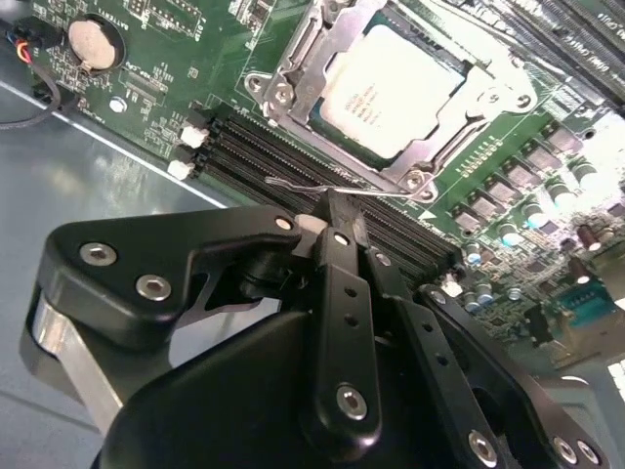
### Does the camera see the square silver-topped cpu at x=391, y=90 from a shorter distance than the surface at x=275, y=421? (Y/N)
N

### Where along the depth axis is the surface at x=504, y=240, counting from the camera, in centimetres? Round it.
19 cm

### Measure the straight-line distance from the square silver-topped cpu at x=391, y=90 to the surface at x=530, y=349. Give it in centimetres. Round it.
18 cm

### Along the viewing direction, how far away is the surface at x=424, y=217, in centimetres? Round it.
20 cm

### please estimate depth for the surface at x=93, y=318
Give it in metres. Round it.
0.07 m

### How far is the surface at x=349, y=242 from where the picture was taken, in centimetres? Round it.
12 cm

